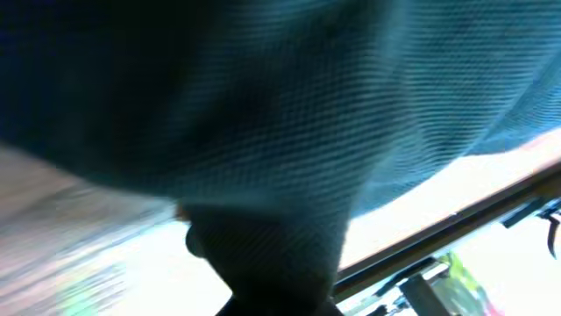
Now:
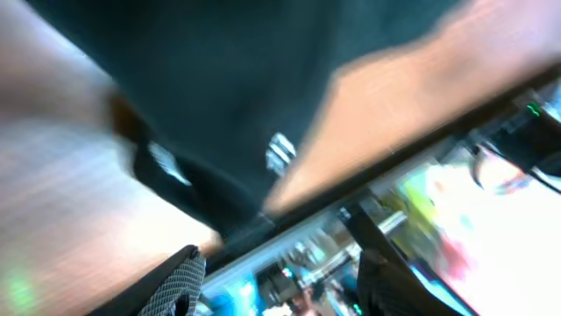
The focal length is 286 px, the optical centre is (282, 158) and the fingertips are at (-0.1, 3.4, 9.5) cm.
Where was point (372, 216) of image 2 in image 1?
[432, 283]
